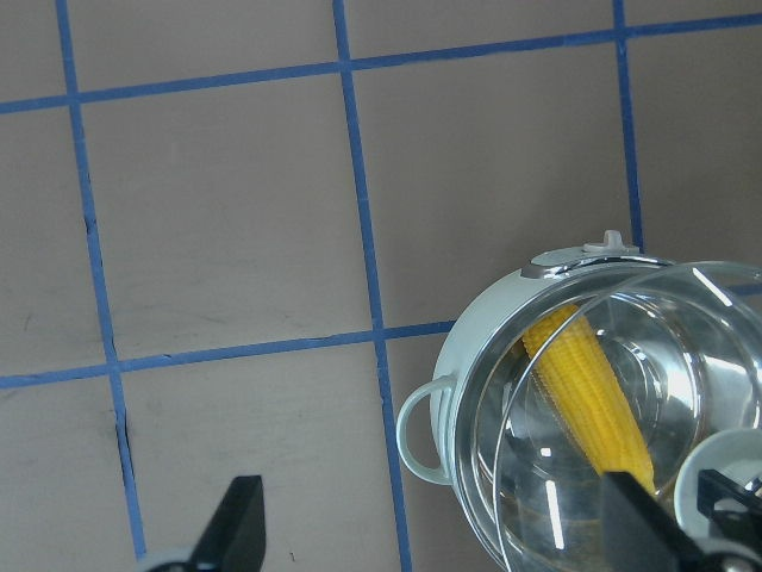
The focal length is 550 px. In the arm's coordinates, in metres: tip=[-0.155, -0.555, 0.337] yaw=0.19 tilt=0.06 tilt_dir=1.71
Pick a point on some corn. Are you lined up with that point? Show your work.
Corn: pixel (578, 378)
Spot straight below the gripper: (397, 336)
Gap right in the picture: about 0.130 m
Gap up in the picture: about -0.021 m
Picture right, in the arm's axes = (cos(yaw), sin(yaw)) = (cos(0.19), sin(0.19)) = (0.982, 0.189)
Picture up, in the arm's axes = (-sin(yaw), cos(yaw)) = (-0.189, 0.982)
Move = gap right * picture right + gap up * picture up = 0.130 * (0.982, 0.189) + (-0.021) * (-0.189, 0.982) = (0.132, 0.004) m
Target = tip + move = (-0.155, -0.555) + (0.132, 0.004) = (-0.023, -0.551) m
Length of the move = sqrt(0.132^2 + 0.004^2) = 0.132 m
Lined up (within 0.02 m)? 0.132 >= 0.02, so no
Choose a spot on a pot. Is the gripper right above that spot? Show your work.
Pot: pixel (679, 344)
Spot straight below the gripper: (397, 336)
Gap right in the picture: about 0.228 m
Gap up in the picture: about -0.004 m
Picture right, in the arm's axes = (cos(yaw), sin(yaw)) = (cos(0.19), sin(0.19)) = (0.982, 0.189)
Picture up, in the arm's axes = (-sin(yaw), cos(yaw)) = (-0.189, 0.982)
Move = gap right * picture right + gap up * picture up = 0.228 * (0.982, 0.189) + (-0.004) * (-0.189, 0.982) = (0.225, 0.039) m
Target = tip + move = (-0.155, -0.555) + (0.225, 0.039) = (0.070, -0.516) m
Length of the move = sqrt(0.225^2 + 0.039^2) = 0.228 m
Lined up (within 0.02 m)? 0.228 >= 0.02, so no
